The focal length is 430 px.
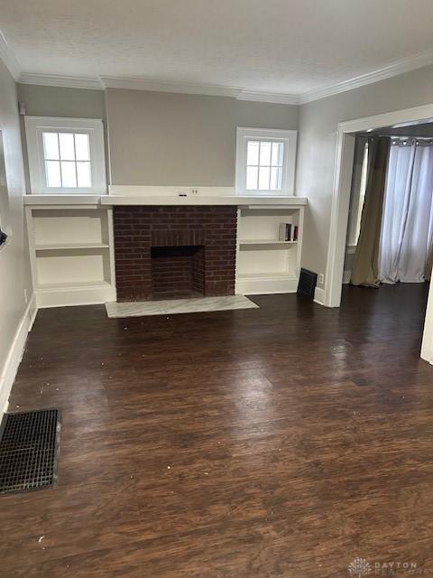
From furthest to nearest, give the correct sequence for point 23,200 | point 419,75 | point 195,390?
point 23,200 → point 419,75 → point 195,390

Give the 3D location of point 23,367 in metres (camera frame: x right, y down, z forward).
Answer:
(-1.51, 0.61, 3.33)

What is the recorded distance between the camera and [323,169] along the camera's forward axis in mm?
5133

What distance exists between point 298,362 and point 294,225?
2630 millimetres

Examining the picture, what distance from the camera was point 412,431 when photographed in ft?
8.46

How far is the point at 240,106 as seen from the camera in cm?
538

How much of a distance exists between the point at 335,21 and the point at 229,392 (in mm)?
2603

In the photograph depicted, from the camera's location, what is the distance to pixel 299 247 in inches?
224

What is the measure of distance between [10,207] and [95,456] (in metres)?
2.27

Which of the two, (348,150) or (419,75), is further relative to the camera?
(348,150)

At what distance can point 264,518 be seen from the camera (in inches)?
74.5

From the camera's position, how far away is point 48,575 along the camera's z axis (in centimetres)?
160

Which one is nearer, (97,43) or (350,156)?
(97,43)

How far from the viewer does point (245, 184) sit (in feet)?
18.7

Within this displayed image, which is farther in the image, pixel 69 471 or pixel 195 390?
pixel 195 390

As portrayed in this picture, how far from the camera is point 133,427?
256 centimetres

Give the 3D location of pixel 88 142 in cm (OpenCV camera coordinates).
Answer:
(-150, -173, 502)

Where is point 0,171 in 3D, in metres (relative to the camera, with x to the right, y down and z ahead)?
(-1.58, -0.86, 3.12)

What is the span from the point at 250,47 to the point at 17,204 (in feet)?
8.28

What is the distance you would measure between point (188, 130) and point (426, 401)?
3892 mm

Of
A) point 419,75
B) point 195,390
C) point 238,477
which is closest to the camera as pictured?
point 238,477

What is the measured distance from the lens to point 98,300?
508cm

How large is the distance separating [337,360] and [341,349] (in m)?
0.27
